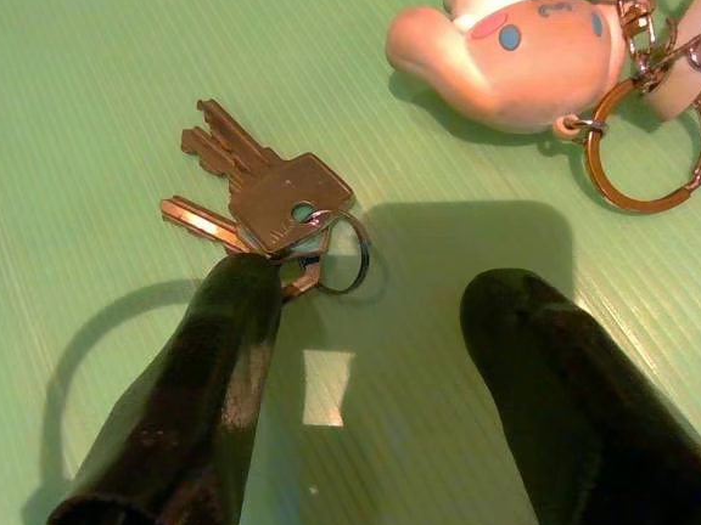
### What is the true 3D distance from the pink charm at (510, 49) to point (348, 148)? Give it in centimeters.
4.7 cm

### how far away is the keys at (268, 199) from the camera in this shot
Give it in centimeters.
12.3 cm

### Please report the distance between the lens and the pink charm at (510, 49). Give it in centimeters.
10.0 cm

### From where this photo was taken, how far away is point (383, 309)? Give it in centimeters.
11.9 cm

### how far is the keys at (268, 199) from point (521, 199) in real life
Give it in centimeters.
6.2 cm

